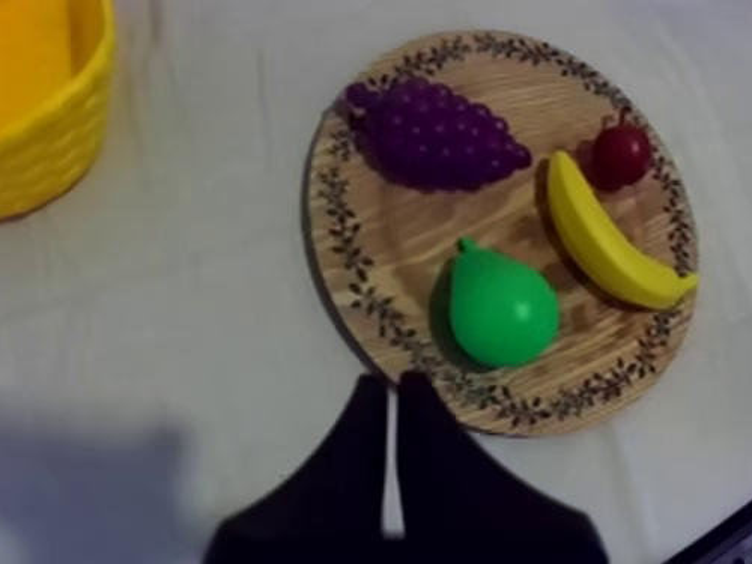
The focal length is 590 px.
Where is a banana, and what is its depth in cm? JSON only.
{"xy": [641, 282], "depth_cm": 41.8}
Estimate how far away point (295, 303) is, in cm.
39.5
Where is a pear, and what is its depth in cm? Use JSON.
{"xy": [504, 306], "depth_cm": 36.9}
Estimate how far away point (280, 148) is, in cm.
42.4
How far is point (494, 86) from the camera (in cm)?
46.5
